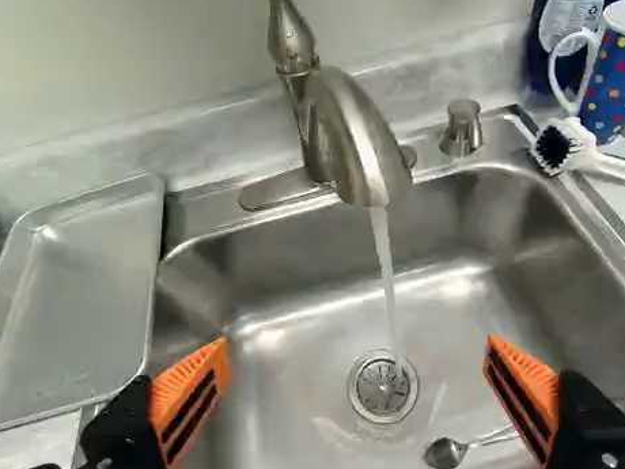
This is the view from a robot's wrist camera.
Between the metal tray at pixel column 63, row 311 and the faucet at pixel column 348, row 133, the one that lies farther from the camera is the metal tray.
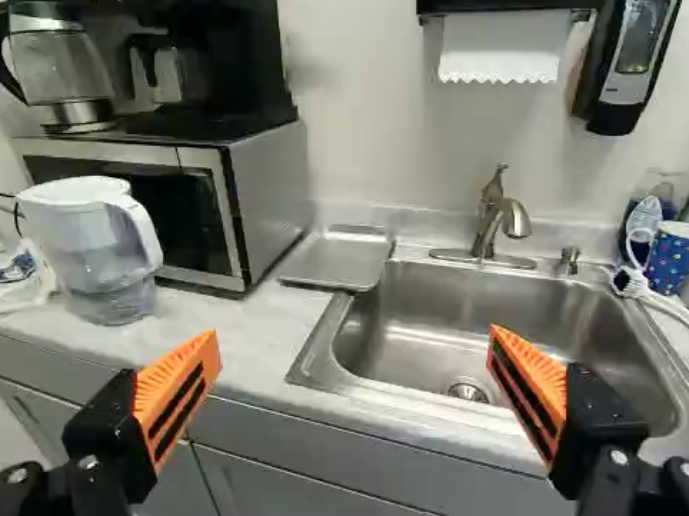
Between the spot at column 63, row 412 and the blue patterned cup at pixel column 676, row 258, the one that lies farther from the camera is the spot at column 63, row 412.
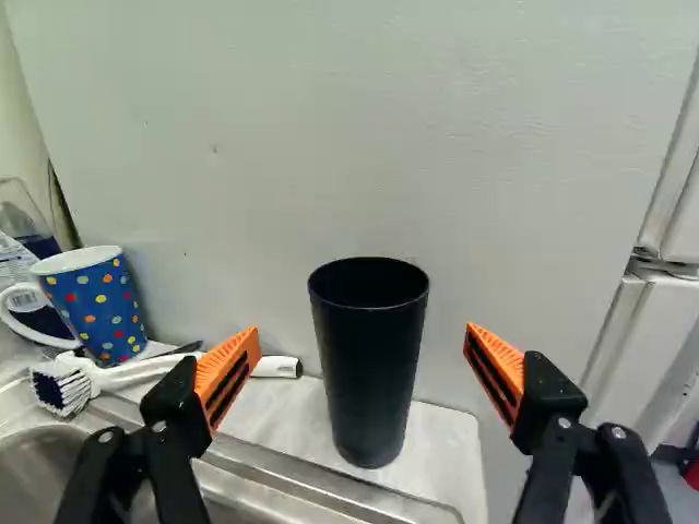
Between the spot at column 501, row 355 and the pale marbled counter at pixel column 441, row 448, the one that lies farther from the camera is the pale marbled counter at pixel column 441, row 448.
